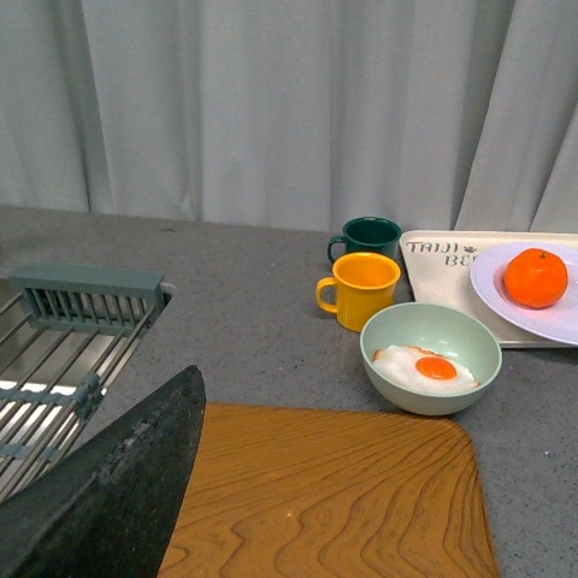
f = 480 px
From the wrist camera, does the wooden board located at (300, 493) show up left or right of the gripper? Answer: Left.
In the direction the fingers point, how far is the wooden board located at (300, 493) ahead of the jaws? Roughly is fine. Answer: About 17 centimeters.
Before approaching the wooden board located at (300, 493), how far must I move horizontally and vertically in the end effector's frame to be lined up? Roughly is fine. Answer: Left: 5 centimeters, down: 25 centimeters.
